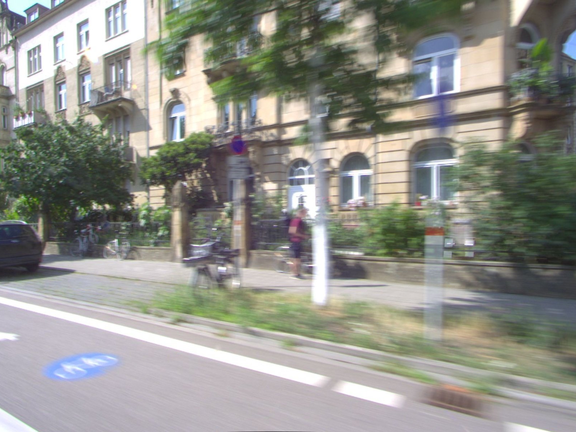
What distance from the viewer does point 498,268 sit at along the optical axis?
7114 mm

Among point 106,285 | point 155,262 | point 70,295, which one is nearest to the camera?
point 70,295

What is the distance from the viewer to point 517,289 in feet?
22.6

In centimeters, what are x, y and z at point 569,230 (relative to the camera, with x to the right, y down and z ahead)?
(485, 25, 636)

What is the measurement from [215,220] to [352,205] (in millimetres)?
5946

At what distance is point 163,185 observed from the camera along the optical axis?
16.2 m

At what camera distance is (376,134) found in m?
5.79

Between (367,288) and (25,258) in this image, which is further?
(25,258)

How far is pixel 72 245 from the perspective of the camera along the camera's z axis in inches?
560

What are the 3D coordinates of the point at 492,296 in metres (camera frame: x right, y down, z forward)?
(3.82, 1.44, 6.81)

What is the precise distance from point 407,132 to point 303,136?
5.44 ft

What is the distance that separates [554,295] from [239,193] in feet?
24.1

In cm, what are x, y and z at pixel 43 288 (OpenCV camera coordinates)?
(-557, 159, 775)

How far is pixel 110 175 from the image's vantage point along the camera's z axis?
1522cm

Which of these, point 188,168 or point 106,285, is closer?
point 106,285

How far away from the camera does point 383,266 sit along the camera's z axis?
8.16 metres

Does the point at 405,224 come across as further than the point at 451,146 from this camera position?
No

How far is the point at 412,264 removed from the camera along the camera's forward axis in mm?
7892

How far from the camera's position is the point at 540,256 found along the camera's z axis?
6.79 metres

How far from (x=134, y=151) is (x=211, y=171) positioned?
21.5 feet

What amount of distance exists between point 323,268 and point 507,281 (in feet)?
13.6

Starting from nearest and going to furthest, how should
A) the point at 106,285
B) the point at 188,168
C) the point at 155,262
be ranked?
the point at 106,285 → the point at 155,262 → the point at 188,168

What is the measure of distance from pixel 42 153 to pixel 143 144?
668 cm
